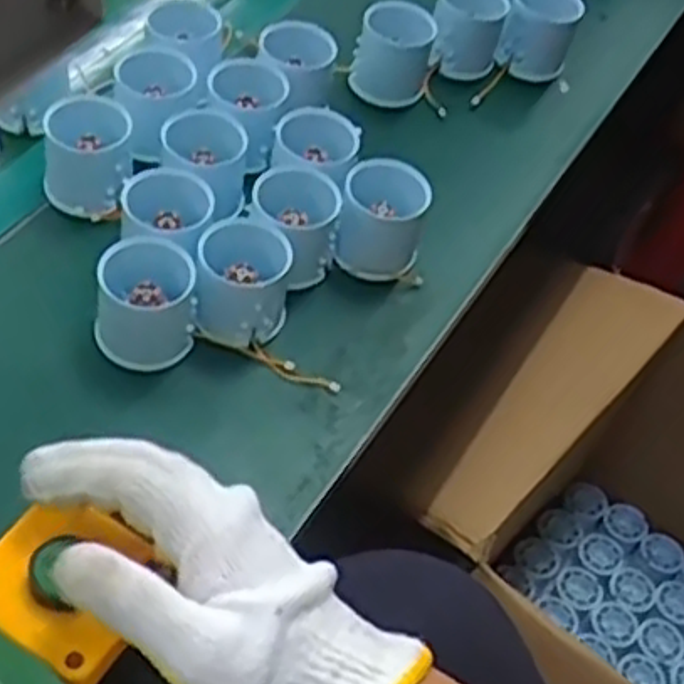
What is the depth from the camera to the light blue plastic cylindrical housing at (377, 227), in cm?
61.2
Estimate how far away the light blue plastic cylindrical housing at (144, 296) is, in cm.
54.5
